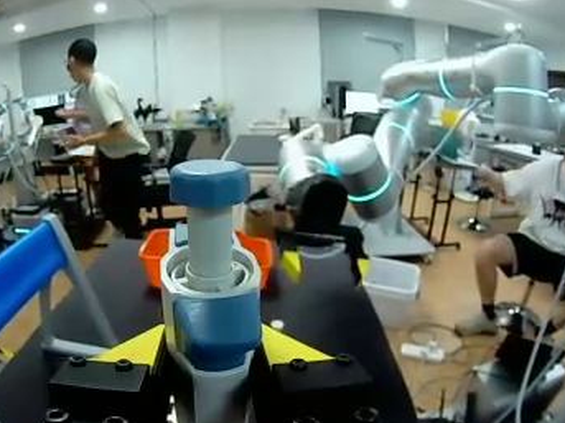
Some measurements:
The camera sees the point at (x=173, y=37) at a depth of 4.7 m.
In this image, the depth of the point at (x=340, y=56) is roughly 5.3 m.
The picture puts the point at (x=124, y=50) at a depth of 4.9 m.
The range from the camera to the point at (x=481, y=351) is 1.6 m.
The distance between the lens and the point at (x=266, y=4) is 4.7 m.
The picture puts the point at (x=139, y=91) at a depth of 5.1 m.
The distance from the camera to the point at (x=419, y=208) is 3.7 m.
